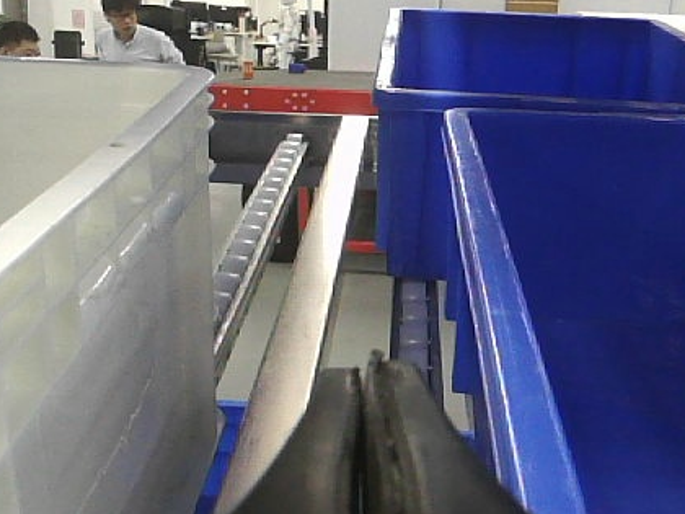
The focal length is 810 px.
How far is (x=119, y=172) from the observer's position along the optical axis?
0.942ft

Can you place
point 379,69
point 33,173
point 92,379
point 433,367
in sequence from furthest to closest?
1. point 379,69
2. point 433,367
3. point 33,173
4. point 92,379

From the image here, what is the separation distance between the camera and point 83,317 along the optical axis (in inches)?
10.54

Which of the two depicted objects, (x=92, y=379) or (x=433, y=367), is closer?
(x=92, y=379)

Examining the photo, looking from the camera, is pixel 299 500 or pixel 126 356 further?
pixel 126 356

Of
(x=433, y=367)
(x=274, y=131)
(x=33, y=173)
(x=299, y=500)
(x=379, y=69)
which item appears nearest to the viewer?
(x=299, y=500)

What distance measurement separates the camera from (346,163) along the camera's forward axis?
3.137 feet

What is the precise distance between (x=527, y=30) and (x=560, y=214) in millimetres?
444

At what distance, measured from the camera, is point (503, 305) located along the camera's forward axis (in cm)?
28.5

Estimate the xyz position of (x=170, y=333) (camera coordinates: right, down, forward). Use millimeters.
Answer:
(-81, 36, 389)

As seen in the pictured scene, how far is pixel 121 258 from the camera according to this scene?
0.30 meters

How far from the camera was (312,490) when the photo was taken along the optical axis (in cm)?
8.7

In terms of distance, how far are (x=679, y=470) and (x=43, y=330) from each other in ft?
1.27

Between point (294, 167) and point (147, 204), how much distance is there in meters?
0.76

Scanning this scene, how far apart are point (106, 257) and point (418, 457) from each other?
0.690 feet

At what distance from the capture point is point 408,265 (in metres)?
0.72

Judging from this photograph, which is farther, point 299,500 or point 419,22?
point 419,22

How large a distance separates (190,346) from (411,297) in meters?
0.30

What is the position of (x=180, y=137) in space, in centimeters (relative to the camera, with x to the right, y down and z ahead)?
(-7.3, -5.4, 36.6)

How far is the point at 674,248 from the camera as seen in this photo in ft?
2.04

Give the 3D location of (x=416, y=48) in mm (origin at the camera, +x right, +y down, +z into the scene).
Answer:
(93, -262, 1000)

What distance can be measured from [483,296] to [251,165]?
3.010 feet

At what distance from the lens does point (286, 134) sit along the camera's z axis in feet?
3.88
